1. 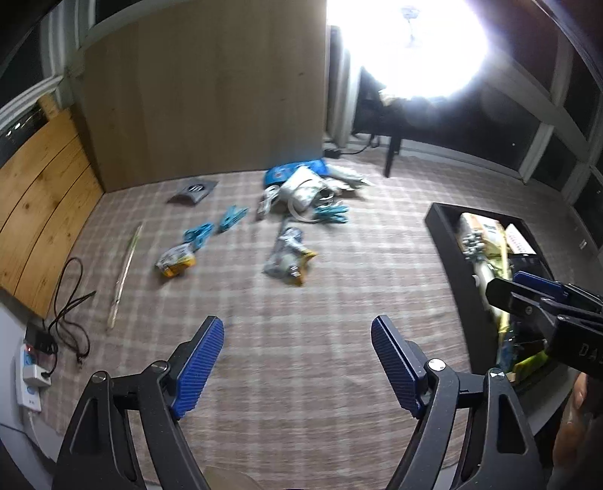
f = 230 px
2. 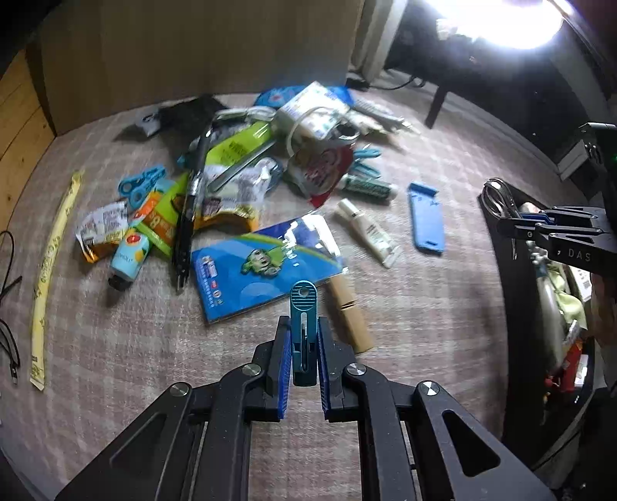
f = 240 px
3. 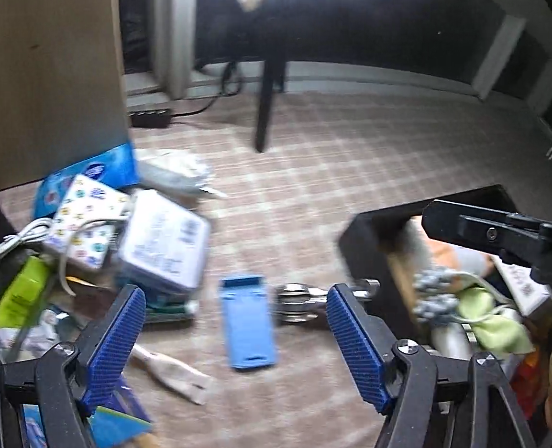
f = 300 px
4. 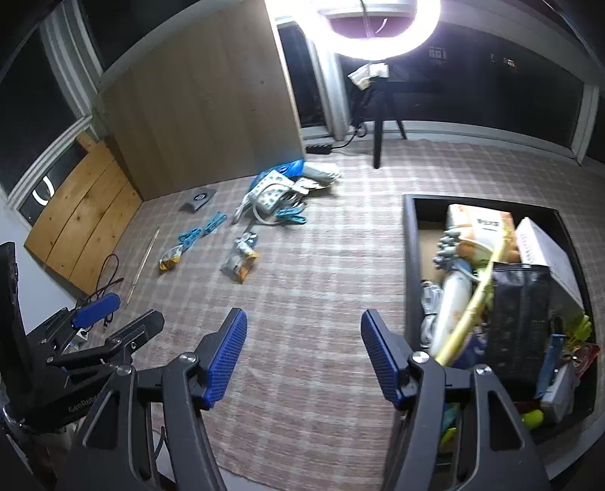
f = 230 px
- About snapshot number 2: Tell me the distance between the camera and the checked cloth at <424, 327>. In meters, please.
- The checked cloth at <424, 327> sits about 0.175 m away.
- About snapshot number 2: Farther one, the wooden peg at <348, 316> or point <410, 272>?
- It would be point <410, 272>.
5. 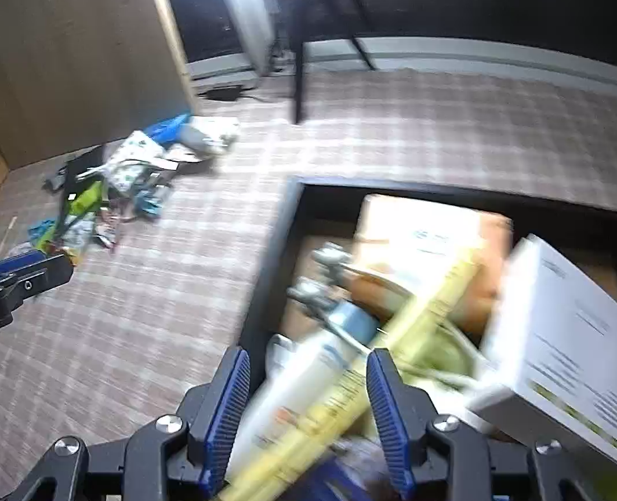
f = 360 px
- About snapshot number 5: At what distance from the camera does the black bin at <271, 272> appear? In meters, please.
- Maybe 0.256 m.
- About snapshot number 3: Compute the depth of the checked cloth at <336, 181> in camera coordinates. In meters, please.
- 0.340 m from the camera.
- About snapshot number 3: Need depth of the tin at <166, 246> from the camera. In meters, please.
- Estimated at 0.218 m.
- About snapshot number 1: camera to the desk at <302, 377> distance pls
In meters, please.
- Estimated at 0.234 m.
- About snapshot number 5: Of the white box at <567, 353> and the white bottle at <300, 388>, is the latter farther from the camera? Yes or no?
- Yes.
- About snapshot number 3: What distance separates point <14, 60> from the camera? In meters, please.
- I'd say 0.164 m.
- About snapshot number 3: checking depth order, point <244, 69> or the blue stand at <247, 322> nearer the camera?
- Looks like the blue stand at <247, 322>.
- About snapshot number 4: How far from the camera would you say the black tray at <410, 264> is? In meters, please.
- I'd say 0.255 m.
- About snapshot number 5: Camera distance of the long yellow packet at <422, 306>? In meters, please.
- 0.201 m.
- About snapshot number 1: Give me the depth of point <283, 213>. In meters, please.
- About 0.384 m from the camera.
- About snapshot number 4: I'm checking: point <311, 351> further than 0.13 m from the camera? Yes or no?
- Yes.
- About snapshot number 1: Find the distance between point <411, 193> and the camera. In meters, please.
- Looks like 0.441 m.
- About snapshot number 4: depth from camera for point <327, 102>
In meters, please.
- 0.452 m.
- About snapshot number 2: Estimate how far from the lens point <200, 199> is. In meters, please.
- 0.172 m or so.
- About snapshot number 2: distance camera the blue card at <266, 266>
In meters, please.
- The camera is 0.170 m from the blue card at <266, 266>.
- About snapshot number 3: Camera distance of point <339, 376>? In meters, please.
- 0.220 m, roughly.
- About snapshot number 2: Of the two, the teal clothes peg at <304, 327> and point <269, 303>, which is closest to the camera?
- That would be the teal clothes peg at <304, 327>.
